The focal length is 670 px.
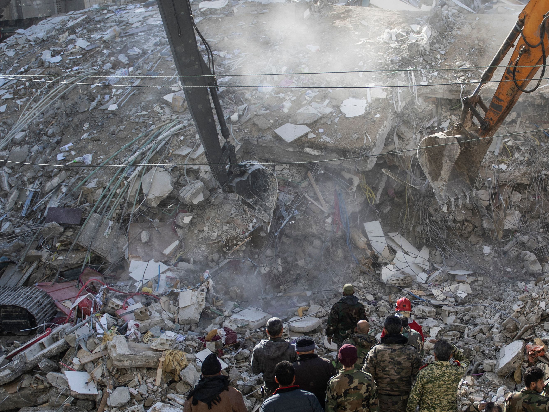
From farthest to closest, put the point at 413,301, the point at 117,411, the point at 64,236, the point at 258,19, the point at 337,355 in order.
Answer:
the point at 258,19 → the point at 64,236 → the point at 413,301 → the point at 117,411 → the point at 337,355

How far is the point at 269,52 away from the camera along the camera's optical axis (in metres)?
15.8

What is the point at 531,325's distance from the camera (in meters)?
8.14

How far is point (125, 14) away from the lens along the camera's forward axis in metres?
19.8

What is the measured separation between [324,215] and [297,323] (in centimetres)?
285

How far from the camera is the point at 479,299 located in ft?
32.3

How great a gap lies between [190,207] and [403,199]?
148 inches

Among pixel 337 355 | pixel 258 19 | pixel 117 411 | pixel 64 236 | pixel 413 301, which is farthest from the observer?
pixel 258 19

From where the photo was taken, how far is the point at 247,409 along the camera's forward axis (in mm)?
6720

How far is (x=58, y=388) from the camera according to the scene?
793 centimetres

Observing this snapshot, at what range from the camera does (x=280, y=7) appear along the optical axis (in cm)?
1848

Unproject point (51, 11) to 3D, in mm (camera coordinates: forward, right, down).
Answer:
(32921, -10111, -8952)

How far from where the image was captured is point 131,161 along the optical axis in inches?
493

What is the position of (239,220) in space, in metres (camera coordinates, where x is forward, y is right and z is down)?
(11.29, -0.55, 0.25)

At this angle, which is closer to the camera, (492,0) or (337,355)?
(337,355)

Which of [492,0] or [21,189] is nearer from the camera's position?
[21,189]

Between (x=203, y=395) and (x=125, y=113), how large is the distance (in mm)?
10047

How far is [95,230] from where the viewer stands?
11522 millimetres

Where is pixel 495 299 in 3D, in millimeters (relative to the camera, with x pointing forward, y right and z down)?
(9772, 3371, 1427)

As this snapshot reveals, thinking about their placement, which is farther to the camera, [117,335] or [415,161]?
[415,161]

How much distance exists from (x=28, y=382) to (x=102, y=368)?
824mm

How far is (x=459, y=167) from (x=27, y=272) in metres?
7.11

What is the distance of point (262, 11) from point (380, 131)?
7728mm
